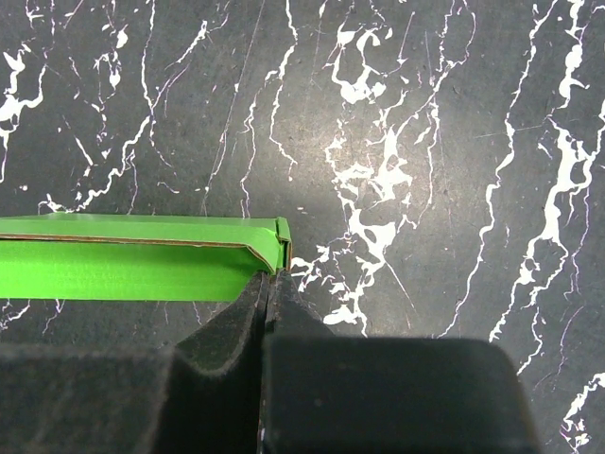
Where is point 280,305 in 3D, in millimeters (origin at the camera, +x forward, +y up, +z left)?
(103, -20, 6)

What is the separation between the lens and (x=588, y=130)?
234mm

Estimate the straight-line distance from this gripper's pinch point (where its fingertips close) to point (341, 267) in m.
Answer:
0.095

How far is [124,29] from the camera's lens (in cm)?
22.5

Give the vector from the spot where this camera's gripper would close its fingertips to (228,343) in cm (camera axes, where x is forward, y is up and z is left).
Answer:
(-6.9, -0.4, 0.2)

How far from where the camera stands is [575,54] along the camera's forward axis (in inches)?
9.09

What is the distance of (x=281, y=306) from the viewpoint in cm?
10.2

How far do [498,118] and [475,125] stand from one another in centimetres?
1.3

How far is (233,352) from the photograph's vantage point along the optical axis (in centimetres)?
7.2

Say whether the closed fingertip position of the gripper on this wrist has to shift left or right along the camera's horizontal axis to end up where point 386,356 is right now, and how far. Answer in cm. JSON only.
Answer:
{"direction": "right", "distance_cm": 1.9}

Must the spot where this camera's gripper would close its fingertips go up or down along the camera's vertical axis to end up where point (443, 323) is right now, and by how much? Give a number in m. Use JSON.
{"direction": "down", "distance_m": 0.037}

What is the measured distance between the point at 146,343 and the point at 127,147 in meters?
0.115

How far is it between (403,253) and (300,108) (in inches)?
3.99

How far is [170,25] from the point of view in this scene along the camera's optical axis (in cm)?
22.5

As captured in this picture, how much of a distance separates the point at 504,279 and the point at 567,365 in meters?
0.066

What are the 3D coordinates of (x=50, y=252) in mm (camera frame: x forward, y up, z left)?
(153, -10, 97)

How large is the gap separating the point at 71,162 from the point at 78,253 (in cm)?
10.0

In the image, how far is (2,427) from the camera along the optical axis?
0.028 meters

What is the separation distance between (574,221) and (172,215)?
9.09 inches

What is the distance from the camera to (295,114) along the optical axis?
0.230 m

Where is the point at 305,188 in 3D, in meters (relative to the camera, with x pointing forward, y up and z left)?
(0.234, 0.022, -0.002)

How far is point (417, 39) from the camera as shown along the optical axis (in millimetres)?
228
